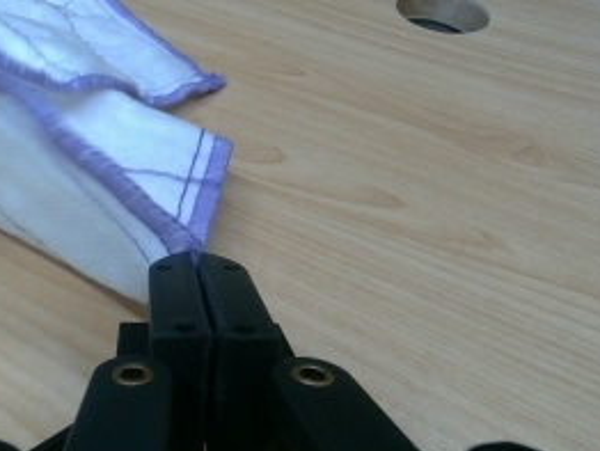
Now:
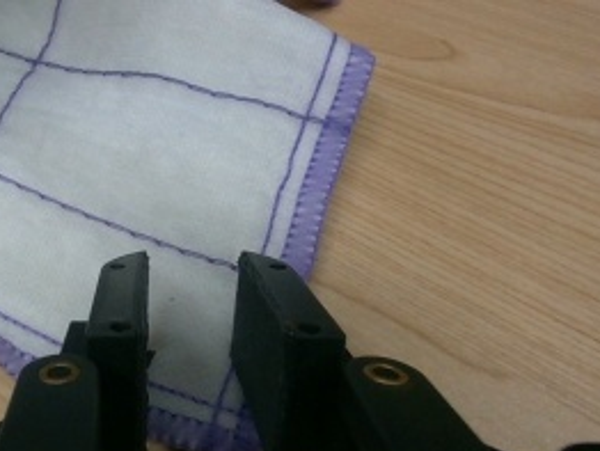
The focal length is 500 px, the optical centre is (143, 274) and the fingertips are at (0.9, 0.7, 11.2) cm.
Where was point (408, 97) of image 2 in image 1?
[248, 191]
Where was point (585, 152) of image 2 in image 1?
[365, 229]
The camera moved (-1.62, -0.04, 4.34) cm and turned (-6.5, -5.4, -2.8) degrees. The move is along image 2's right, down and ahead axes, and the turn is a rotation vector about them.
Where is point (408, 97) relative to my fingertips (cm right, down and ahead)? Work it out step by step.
In image 1: (248, 191)
Lens distortion: small
With the camera's turn undone = (248, 191) rotated by (6.5, 5.4, 2.8) degrees = (307, 135)
Parallax in x = 307 - 408 = -101 px
Pixels from centre = 307 - 143 = 164 px
Depth = (focal length × move right - pixels from centre × move ahead) / parallax = (500 × (-1.62) - 164 × 4.34) / (-101) = (-810 - 711.76) / (-101) = -1521.76 / (-101) = 15.1 cm
Right of the camera = (x - centre x) × depth / focal length = (408 - 143) × 15.1 / 500 = 8.0 cm
Down from the camera = (y - centre y) × depth / focal length = (97 - 274) × 15.1 / 500 = -5.3 cm
Offset = (right, down, depth) - fingertips = (8.0, -5.3, 15.1) - (0.9, 0.7, 11.2) = (7.1, -6.0, 3.9) cm
Between the fingers? no
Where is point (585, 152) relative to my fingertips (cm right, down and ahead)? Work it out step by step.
In image 1: (365, 229)
Lens distortion: small
With the camera's turn undone = (365, 229) rotated by (6.5, 5.4, 2.8) degrees = (432, 180)
Parallax in x = 432 - 585 = -153 px
Pixels from centre = 432 - 143 = 289 px
Depth = (focal length × move right - pixels from centre × move ahead) / parallax = (500 × (-1.62) - 289 × 4.34) / (-153) = (-810 - 1254.26) / (-153) = -2064.26 / (-153) = 13.5 cm
Right of the camera ≈ 12.1 cm
Down from the camera ≈ -3.3 cm
Offset = (right, down, depth) - fingertips = (12.1, -3.3, 13.5) - (0.9, 0.7, 11.2) = (11.2, -4.0, 2.3) cm
Between the fingers? no
